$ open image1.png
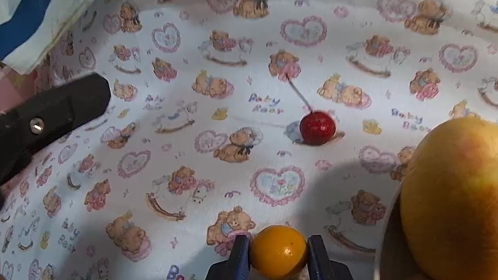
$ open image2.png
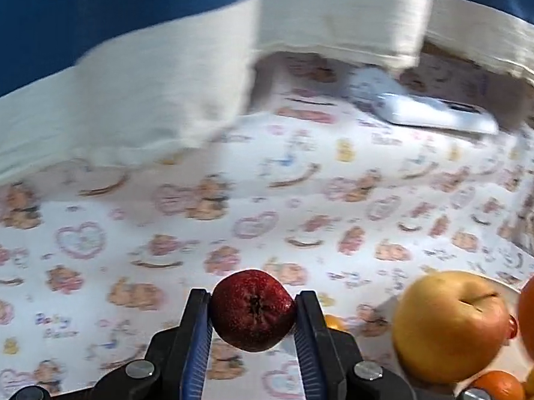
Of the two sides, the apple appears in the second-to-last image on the right.
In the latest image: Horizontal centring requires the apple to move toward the left.
